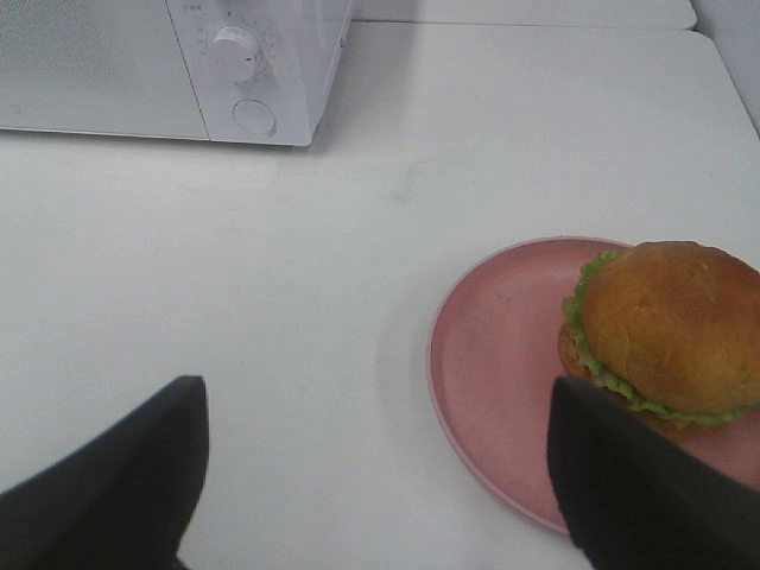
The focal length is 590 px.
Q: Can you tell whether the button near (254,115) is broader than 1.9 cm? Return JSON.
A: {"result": true}
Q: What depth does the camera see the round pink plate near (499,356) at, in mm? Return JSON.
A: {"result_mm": 395}
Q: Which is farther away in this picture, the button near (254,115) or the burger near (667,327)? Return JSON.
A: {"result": "button"}
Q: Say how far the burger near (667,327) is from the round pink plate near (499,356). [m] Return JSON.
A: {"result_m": 0.114}
